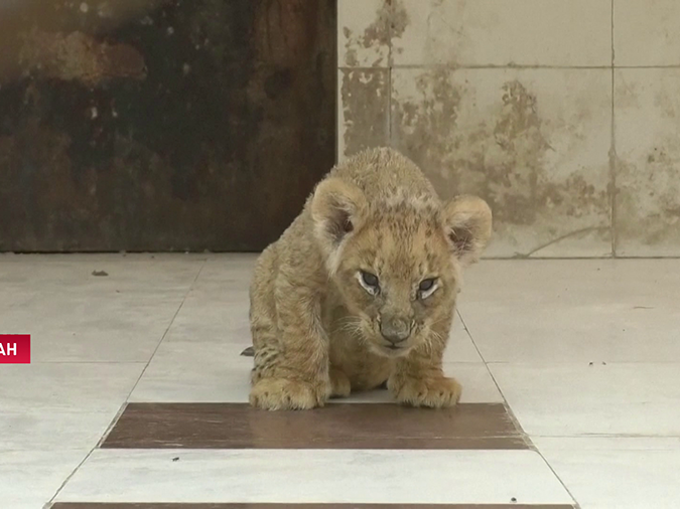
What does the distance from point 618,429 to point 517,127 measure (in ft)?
15.4

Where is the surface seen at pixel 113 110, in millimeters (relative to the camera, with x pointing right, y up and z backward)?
(-1799, 1147, -8930)

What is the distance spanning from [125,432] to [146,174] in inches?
207

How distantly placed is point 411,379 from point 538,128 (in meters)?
4.50

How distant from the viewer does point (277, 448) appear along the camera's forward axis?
147 inches

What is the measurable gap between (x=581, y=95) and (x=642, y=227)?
110 cm

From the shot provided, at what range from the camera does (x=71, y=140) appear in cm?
897

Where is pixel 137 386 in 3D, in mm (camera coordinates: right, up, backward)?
(-834, -546, -4633)

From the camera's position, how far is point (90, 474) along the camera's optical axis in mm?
3434

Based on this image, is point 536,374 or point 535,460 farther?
point 536,374

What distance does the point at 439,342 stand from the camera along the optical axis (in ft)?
14.0

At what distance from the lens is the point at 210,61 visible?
29.1 ft

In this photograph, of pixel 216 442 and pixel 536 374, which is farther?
pixel 536 374

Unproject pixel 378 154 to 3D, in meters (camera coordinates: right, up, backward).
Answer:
(0.15, 0.40, -4.46)

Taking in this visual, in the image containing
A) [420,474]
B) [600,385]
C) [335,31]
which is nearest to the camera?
[420,474]

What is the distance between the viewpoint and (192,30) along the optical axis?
8.84m

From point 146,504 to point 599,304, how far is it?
3998 mm

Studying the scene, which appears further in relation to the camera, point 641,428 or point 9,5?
point 9,5

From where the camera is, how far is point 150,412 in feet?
13.8

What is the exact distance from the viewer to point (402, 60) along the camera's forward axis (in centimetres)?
832

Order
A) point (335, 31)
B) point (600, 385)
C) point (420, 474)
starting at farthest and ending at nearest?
point (335, 31)
point (600, 385)
point (420, 474)

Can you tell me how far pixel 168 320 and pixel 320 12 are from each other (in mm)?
3639

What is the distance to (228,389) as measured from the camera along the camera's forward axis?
180 inches
